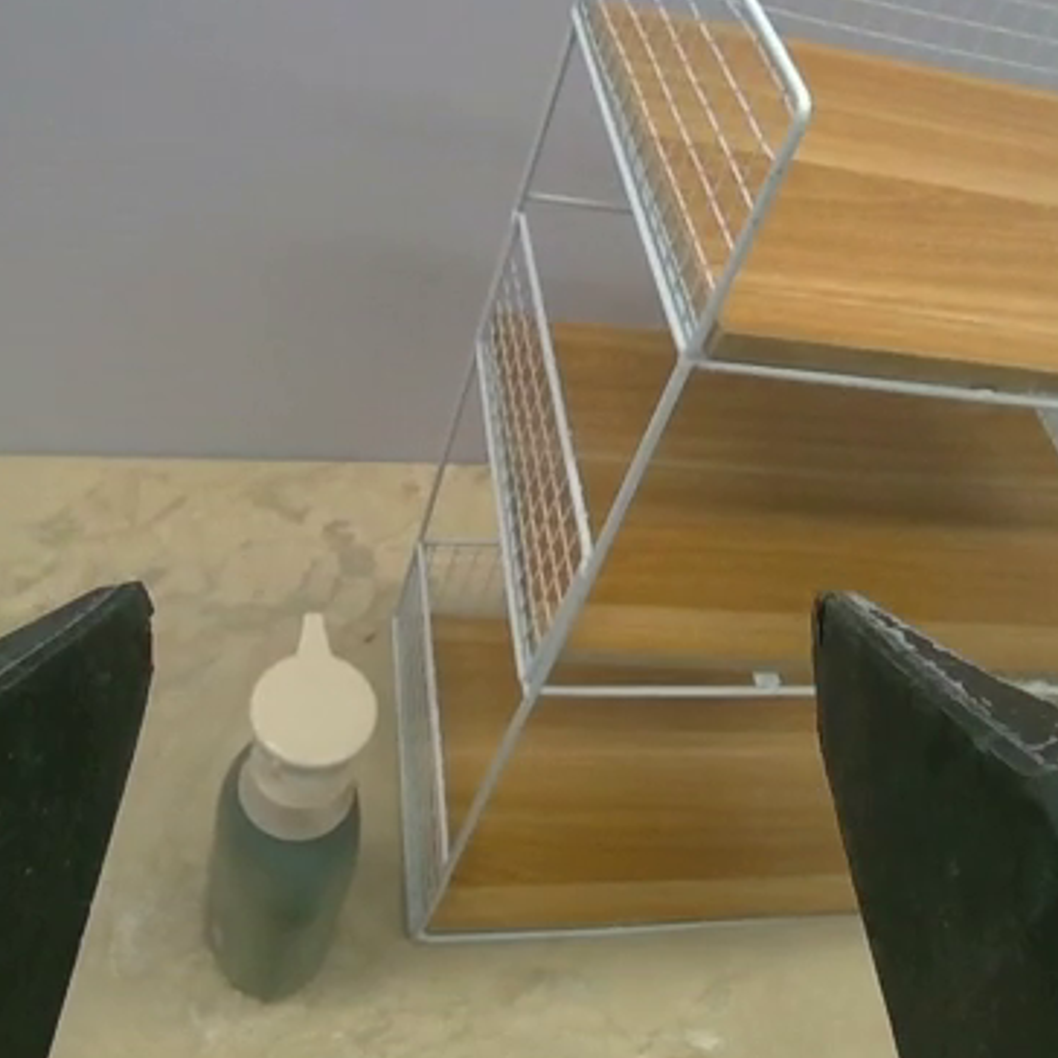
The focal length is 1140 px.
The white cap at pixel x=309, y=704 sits 42.6 cm from the camera.
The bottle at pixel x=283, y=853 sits 45.6 cm from the camera.
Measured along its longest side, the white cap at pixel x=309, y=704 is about 7.9 cm.
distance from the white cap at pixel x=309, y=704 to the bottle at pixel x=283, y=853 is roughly 7.6 cm
